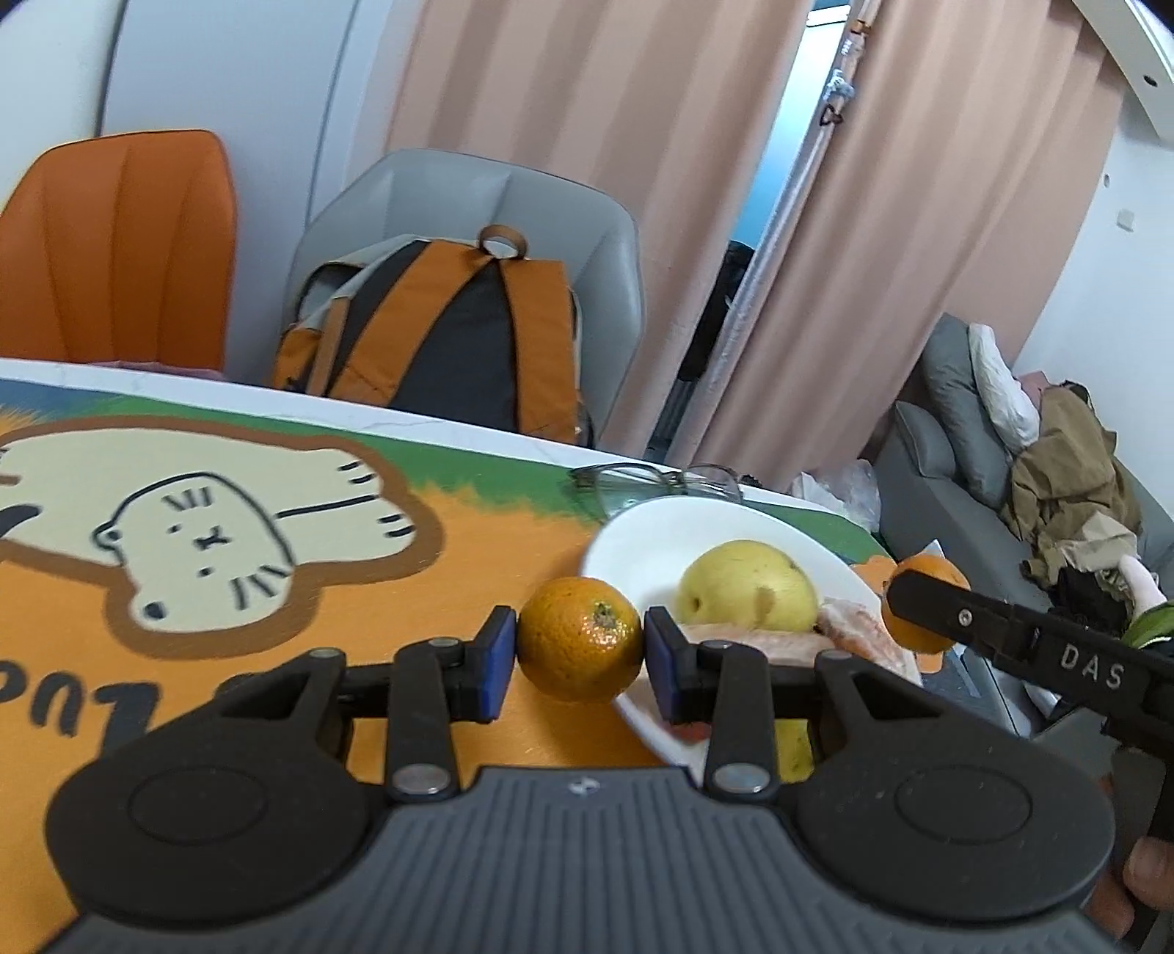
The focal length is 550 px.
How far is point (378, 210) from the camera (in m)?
0.617
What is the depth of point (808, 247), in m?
1.338
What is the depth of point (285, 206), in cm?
72.6
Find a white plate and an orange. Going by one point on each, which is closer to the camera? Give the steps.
White plate: pixel (650, 544), depth ≈ 29.5 cm
Orange: pixel (580, 641), depth ≈ 13.2 cm
Comparison: 13.2 < 29.5
Closer to the camera: orange
